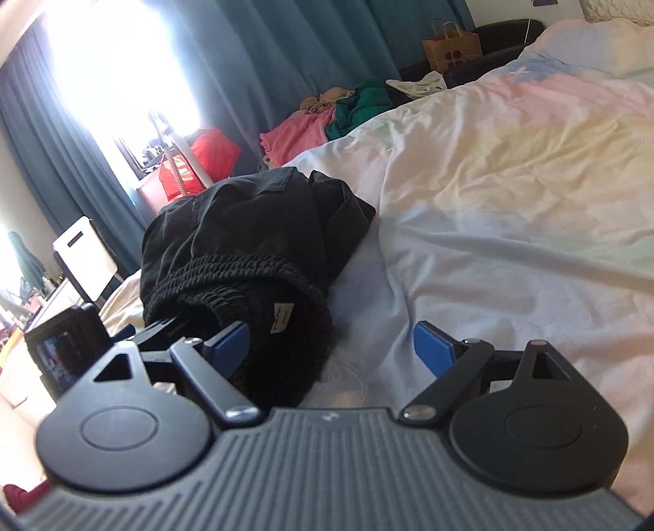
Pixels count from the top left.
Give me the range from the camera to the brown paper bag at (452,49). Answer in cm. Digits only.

126.5

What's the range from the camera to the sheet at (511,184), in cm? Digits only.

33.2

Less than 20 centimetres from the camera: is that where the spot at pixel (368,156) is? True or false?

false

